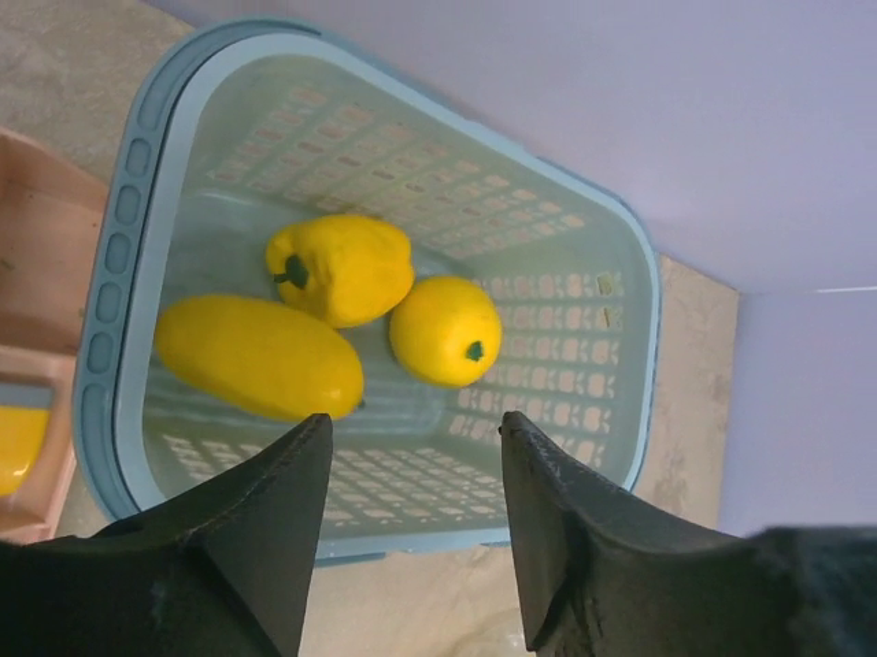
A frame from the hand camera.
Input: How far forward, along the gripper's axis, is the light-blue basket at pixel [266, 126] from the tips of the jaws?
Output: 16.0 centimetres
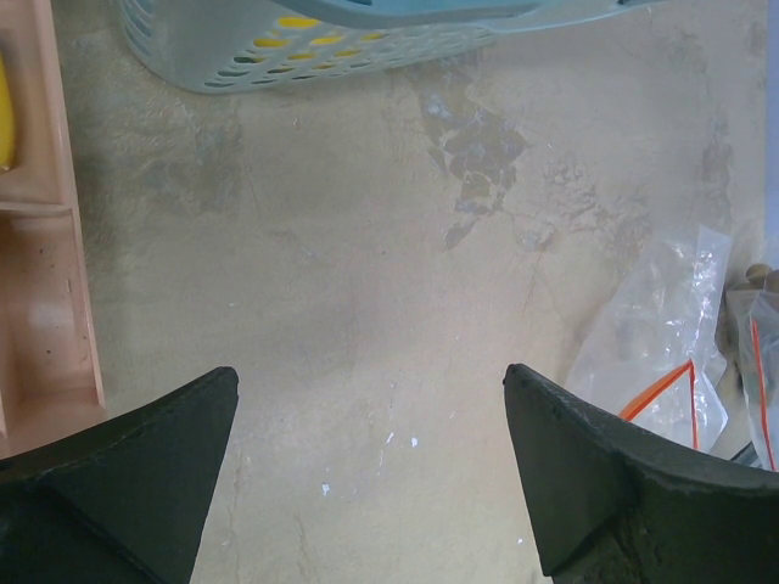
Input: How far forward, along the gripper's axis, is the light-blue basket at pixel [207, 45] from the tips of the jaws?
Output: 10.5 centimetres
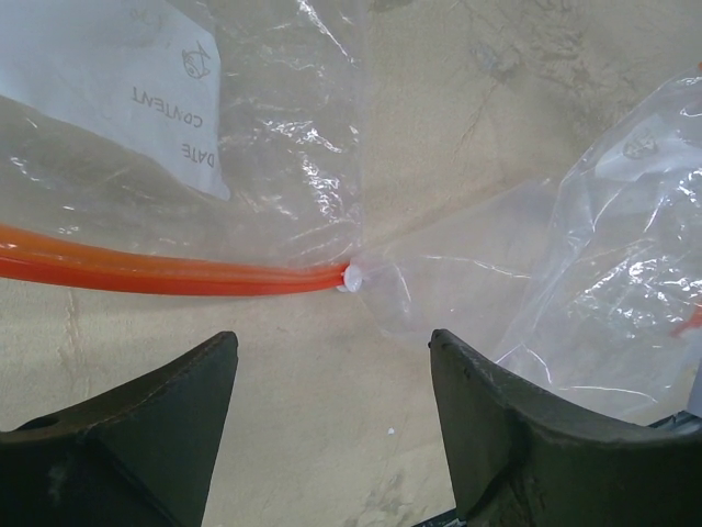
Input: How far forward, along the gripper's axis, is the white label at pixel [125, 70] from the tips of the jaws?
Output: 10.0 centimetres
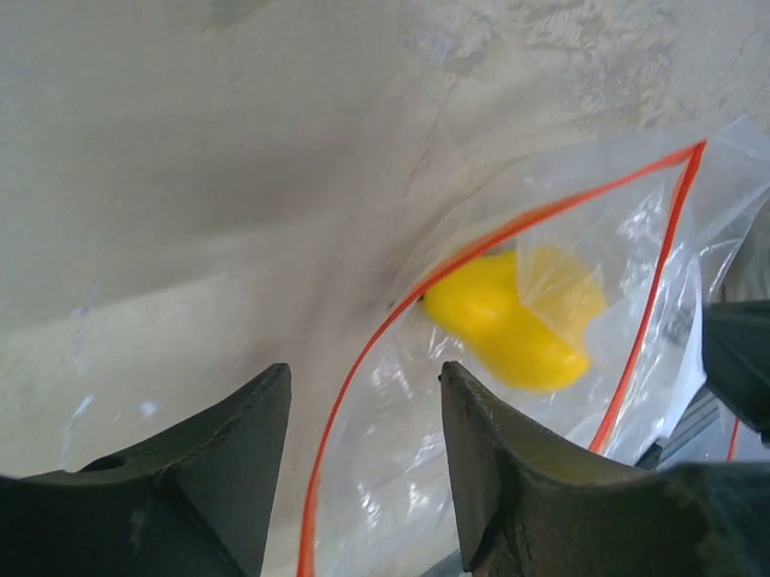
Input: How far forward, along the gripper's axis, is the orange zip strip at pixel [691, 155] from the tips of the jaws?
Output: 22.4 centimetres
